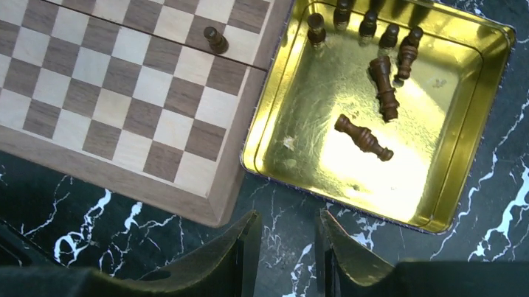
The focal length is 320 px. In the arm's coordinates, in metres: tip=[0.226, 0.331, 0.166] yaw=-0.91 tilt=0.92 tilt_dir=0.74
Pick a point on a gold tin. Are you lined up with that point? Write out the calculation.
Gold tin: pixel (446, 147)
Where the gripper would land if lowered vertically: (308, 206)
Offset right in the image ≈ 0.124 m
Offset up in the image ≈ 0.052 m
Image right, in the arm's axes = (cos(yaw), sin(yaw)) = (cos(-0.91), sin(-0.91)) = (0.614, -0.790)
Image up, in the arm's axes = (-sin(yaw), cos(yaw)) = (0.790, 0.614)
Move = offset right × image right + offset up × image up = 0.124 × (0.614, -0.790) + 0.052 × (0.790, 0.614) = (0.117, -0.066) m
Target = tip + move = (0.226, 0.331) + (0.117, -0.066) = (0.343, 0.265) m
Distance to move = √(0.117² + (-0.066)²) = 0.134 m
Lined up (within 0.02 m)? 0.134 ≥ 0.02, so no
